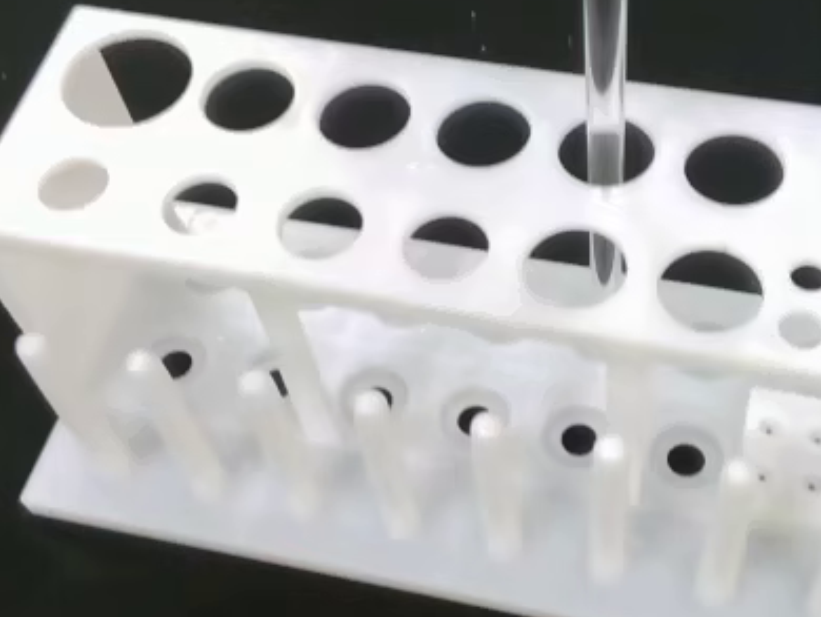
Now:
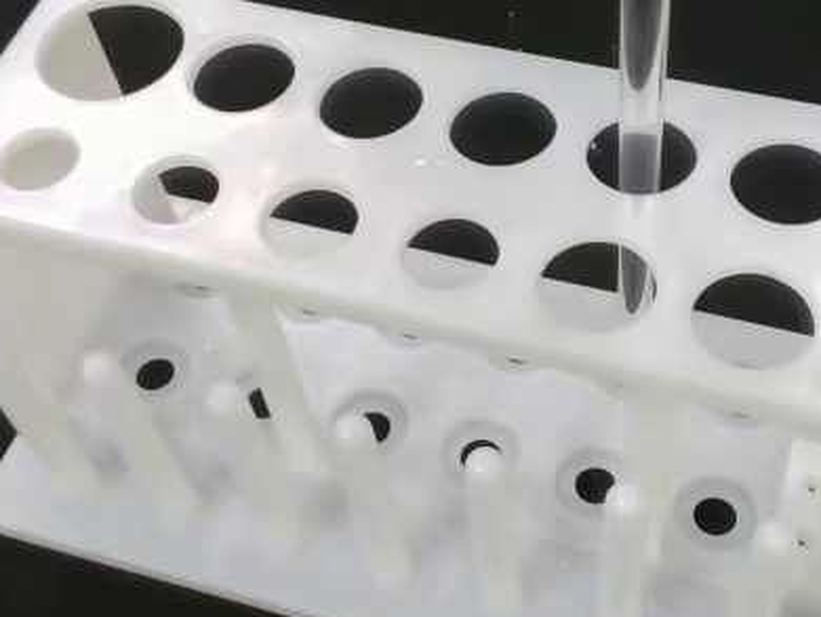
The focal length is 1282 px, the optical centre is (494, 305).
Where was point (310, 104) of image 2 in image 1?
[311, 120]
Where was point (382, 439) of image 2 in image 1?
[391, 410]
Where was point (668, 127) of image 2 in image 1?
[629, 125]
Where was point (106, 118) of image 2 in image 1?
[129, 143]
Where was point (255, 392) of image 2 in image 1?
[274, 375]
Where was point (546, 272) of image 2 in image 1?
[529, 257]
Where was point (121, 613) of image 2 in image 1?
[165, 579]
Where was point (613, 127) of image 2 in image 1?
[581, 127]
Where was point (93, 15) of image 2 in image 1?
[106, 49]
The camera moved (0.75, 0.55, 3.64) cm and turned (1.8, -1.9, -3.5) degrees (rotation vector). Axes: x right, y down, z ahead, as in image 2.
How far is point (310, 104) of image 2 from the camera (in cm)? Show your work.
Match in image 1: (311, 120)
Lens distortion: small
Without the rotation = (311, 120) rotated by (-1.8, 1.9, 3.5) degrees = (365, 152)
Parallax in x = 365 - 310 = 55 px
Pixels from centre = 365 - 494 = -129 px
Depth = (focal length * move right - pixels from centre * move ahead) / parallax = (1282 * 0.75 - (-129) * 3.64) / 55 = (961.5 - (-469.56)) / 55 = 1431.06 / 55 = 26.0 cm
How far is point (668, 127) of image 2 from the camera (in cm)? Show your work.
Match in image 1: (629, 125)
Lens distortion: small
Without the rotation = (629, 125) rotated by (-1.8, 1.9, 3.5) degrees = (681, 175)
Parallax in y = 175 - 127 = 48 px
Pixels from centre = 175 - 305 = -130 px
Depth = (focal length * move down - pixels from centre * move ahead) / parallax = (1282 * 0.55 - (-130) * 3.64) / 48 = (705.1 - (-473.2)) / 48 = 1178.3 / 48 = 24.5 cm
